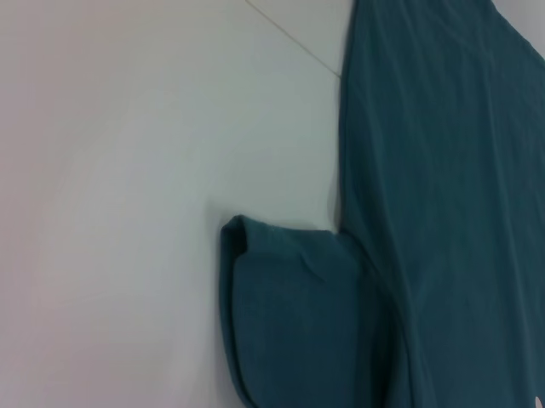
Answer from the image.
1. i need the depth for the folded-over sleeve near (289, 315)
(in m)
That's 0.232 m.
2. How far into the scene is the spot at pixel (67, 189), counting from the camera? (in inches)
It's about 7.6 in away.
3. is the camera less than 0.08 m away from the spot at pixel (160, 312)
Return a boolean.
False
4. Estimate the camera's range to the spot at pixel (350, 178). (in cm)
Looks like 30.0 cm.
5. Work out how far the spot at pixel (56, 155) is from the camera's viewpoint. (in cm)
It's 19.5 cm away.
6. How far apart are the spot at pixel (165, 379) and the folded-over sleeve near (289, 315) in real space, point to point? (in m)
Around 0.067 m, point to point.
